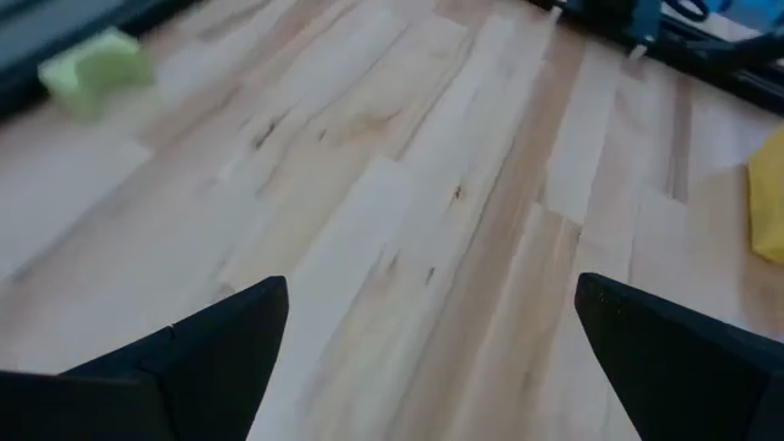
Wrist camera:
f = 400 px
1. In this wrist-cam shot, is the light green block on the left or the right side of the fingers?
left
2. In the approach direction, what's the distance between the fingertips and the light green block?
around 8.4 inches
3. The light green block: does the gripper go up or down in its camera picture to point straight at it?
up
